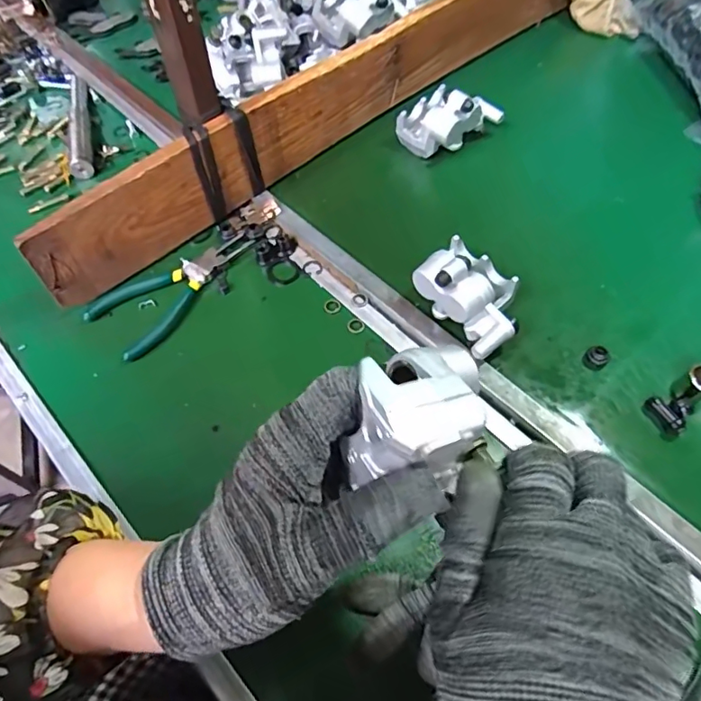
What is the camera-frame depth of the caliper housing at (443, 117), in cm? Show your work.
Edges: (404, 146), (481, 97)
Physical size parallel to the image plane ≈ 10.2 cm
Size in the image = √((481 − 404)² + (146 − 97)²) = 91 px
Focal length ≈ 530 px
Distance from the camera = focal length × physical size ÷ size in the image = 530 × 10.2 ÷ 91 = 59.4 cm
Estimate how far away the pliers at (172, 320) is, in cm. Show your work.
Edges: (84, 319), (260, 233)
Physical size parallel to the image plane ≈ 18.4 cm
Size in the image = √((260 − 84)² + (319 − 233)²) = 196 px
Distance from the camera = focal length × physical size ÷ size in the image = 530 × 18.4 ÷ 196 = 49.8 cm
